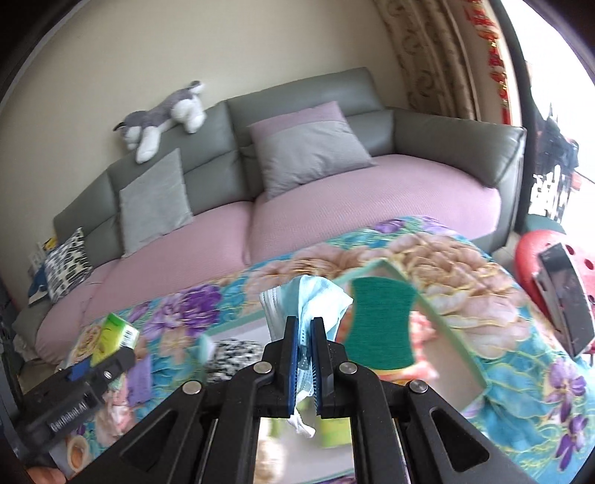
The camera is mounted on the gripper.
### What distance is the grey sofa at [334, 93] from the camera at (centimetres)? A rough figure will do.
88 centimetres, roughly.

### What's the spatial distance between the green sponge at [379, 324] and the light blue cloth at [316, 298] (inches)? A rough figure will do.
About 4 inches apart.

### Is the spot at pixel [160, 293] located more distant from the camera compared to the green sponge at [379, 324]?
Yes.

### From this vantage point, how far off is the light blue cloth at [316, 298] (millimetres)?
About 138 millimetres.

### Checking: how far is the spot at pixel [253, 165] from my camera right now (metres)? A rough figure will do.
The spot at pixel [253, 165] sits about 0.93 metres away.

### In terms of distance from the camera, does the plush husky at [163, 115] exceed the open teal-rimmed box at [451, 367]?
Yes.

